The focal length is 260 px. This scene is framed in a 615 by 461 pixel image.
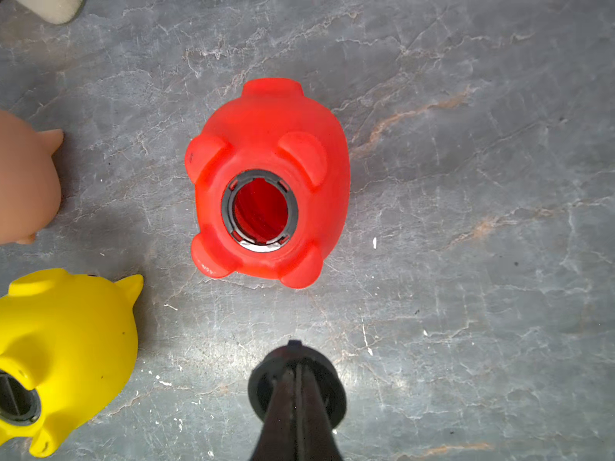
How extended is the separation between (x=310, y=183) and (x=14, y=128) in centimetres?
27.0

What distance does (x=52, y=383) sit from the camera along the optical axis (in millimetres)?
164

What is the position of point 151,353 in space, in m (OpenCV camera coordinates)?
(-0.160, 0.117, 0.255)

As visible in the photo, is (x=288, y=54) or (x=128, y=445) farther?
(x=128, y=445)

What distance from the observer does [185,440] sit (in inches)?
10.00

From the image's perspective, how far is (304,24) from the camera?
0.23 metres

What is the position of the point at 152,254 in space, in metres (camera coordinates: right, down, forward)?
(-0.156, 0.022, 0.252)

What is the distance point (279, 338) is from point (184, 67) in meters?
0.26

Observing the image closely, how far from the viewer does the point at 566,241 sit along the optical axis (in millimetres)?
211

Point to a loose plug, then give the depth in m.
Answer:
(264, 384), 0.093 m

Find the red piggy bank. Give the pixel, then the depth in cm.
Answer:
[273,127], 13.4 cm

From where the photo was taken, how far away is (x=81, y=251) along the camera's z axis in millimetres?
261

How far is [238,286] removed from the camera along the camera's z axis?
243mm

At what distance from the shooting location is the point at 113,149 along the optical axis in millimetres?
253

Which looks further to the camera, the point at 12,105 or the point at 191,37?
the point at 12,105

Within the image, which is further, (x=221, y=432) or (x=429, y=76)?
(x=221, y=432)

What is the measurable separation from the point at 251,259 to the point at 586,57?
0.28 meters

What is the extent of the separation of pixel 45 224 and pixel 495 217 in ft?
1.34

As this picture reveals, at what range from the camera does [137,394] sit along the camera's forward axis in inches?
10.19
